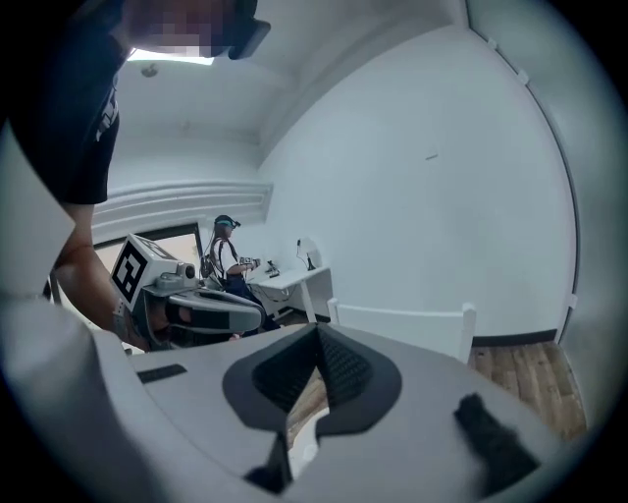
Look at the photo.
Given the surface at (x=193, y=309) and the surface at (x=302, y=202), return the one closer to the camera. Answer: surface at (x=193, y=309)
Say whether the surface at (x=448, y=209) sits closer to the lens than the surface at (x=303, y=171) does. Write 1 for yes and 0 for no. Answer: 1
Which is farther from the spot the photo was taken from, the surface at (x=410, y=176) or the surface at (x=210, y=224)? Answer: surface at (x=210, y=224)
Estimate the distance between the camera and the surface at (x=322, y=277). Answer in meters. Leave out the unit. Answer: 1.84
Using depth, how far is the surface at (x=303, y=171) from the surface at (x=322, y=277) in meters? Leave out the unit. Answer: 1.33
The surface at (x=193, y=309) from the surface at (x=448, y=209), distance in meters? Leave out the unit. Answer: 1.26
